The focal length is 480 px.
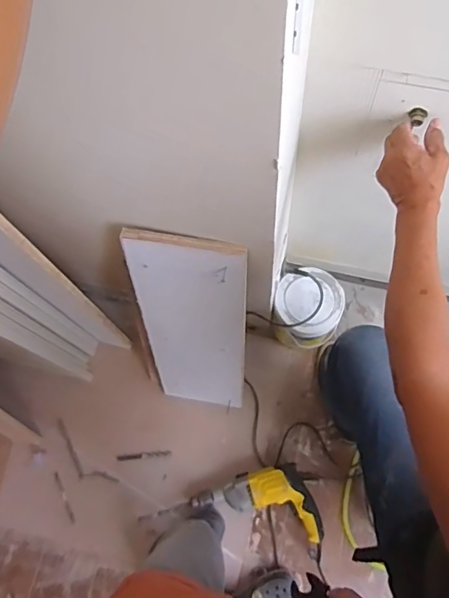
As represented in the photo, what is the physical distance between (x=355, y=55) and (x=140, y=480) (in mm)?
1149

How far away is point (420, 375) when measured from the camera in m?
0.540

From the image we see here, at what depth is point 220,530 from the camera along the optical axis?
1.213m

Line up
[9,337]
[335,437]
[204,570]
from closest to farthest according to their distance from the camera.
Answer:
[204,570]
[9,337]
[335,437]

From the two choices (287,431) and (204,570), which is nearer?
(204,570)

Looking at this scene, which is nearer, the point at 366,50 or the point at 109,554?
the point at 366,50

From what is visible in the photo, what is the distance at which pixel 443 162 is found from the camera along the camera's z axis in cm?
62.2

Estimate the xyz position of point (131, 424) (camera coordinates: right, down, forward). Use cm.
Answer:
(-25.0, 34.1, 134.3)

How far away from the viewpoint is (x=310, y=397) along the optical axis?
1317 millimetres

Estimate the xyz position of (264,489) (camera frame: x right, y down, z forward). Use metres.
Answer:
(0.101, 0.465, 1.198)

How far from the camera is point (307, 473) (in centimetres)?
127.0

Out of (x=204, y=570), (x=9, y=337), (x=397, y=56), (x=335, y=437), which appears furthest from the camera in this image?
(x=335, y=437)

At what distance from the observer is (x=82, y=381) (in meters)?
1.380

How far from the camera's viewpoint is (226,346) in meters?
1.043

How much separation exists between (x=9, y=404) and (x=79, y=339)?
0.987 ft

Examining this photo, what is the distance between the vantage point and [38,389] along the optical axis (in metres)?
1.393

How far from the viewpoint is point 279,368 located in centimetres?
133.6

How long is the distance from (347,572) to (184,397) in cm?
59.3

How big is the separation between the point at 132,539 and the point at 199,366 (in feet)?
1.670

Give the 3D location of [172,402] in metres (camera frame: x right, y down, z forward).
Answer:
(-0.140, 0.282, 1.337)

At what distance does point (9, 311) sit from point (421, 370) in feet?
2.970

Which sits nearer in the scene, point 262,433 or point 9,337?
point 9,337

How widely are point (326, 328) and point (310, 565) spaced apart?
0.569 m
